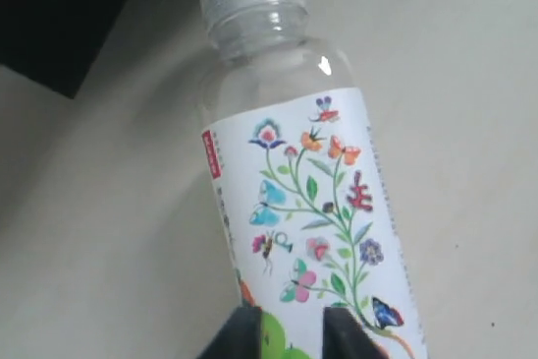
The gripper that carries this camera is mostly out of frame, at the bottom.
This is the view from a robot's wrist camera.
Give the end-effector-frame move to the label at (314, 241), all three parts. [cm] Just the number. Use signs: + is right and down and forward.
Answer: 0.6, -0.7, 4.5
